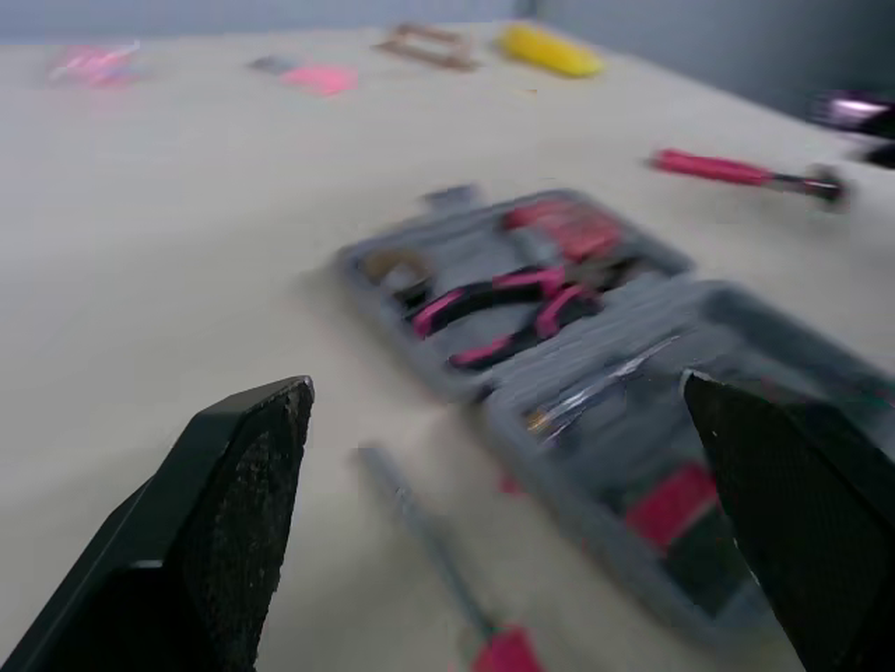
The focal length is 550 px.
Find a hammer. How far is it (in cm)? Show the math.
Location: (821, 182)
Opposite edges: (665, 149), (847, 192)
Span in pixels = √((847 - 665)² + (192 - 149)²) = 187 px
Real span ≈ 15.5 cm
Distance from the camera = focal length × real span / span in pixels = 550 × 15.5 / 187 = 45.6 cm
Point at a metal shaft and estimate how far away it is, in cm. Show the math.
Location: (374, 455)
Opposite edges: (368, 446), (491, 634)
Span in pixels = √((491 - 368)² + (634 - 446)²) = 225 px
Real span ≈ 8.0 cm
Distance from the camera = focal length × real span / span in pixels = 550 × 8.0 / 225 = 19.6 cm
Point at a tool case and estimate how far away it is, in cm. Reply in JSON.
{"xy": [620, 482], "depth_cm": 20.5}
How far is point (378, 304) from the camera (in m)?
0.267
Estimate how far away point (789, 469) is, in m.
0.073
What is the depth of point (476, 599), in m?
0.174
